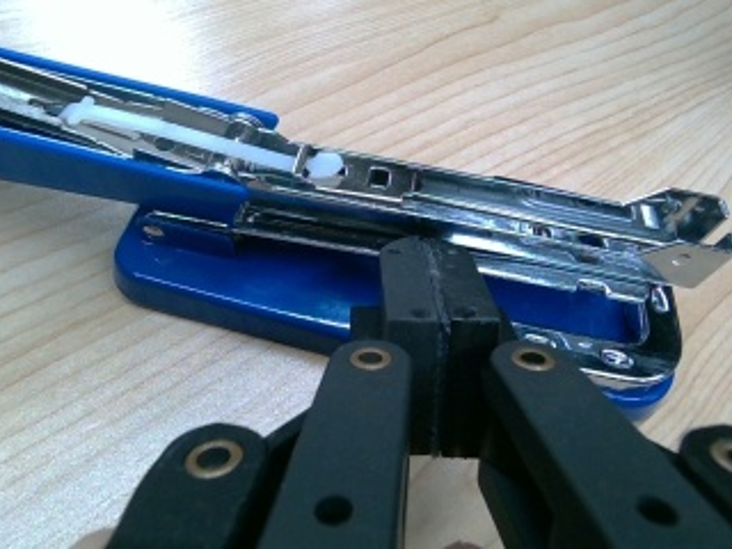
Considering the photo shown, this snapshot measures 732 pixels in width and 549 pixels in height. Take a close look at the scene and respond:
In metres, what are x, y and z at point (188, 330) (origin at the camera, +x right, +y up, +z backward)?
(-0.041, -0.013, -0.115)

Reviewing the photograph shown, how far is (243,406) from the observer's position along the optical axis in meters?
0.107

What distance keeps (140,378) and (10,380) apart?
0.084 feet

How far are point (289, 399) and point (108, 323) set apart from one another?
0.045 m

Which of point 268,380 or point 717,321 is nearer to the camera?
point 268,380

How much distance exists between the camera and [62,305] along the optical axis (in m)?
0.114

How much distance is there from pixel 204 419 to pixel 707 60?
0.254 metres

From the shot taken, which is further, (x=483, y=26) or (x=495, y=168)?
(x=483, y=26)

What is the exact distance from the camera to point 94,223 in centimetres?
12.7

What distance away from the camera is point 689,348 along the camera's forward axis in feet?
0.431

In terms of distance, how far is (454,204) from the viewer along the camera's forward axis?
10.5cm

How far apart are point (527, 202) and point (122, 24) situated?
15.7cm

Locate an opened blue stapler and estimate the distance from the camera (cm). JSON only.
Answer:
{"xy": [264, 284], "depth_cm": 11.2}

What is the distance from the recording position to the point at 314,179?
0.103 m

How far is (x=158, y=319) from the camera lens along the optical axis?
115mm

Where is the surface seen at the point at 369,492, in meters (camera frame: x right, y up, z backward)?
(0.000, -0.020, -0.045)

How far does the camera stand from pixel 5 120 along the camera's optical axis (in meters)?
0.104

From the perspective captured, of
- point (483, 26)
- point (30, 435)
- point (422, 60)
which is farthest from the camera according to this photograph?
point (483, 26)
